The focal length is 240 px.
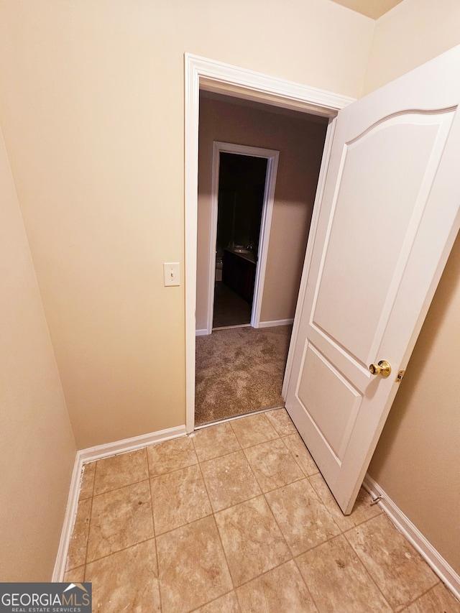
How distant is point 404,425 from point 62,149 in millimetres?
1991

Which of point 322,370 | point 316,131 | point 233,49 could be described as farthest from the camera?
point 316,131

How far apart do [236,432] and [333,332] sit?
3.35ft

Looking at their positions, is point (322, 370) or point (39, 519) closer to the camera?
point (39, 519)

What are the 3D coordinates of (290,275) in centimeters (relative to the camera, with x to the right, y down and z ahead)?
(80, -41, 316)

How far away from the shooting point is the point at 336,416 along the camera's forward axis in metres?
1.31

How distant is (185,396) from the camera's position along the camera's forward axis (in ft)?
5.20

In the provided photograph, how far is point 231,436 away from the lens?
1.68m

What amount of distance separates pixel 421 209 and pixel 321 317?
0.70 m

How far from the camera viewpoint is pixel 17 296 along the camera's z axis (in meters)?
0.89

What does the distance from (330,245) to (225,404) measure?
1434 millimetres

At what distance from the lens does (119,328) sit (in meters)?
1.28

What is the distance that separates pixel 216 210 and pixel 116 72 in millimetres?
1623

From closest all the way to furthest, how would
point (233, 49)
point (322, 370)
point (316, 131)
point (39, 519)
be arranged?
point (39, 519) < point (233, 49) < point (322, 370) < point (316, 131)

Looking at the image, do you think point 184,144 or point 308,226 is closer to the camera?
point 184,144

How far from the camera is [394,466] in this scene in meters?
1.25

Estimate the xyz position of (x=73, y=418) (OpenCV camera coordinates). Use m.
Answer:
(-0.90, 0.64, 1.35)

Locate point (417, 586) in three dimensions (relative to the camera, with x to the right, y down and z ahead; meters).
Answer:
(0.83, 1.23, 1.03)

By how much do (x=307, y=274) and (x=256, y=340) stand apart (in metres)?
1.52

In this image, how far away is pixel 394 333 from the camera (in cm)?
95

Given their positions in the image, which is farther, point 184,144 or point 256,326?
point 256,326

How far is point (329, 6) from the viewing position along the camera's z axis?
1103 millimetres

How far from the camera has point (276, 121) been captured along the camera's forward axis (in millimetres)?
2430
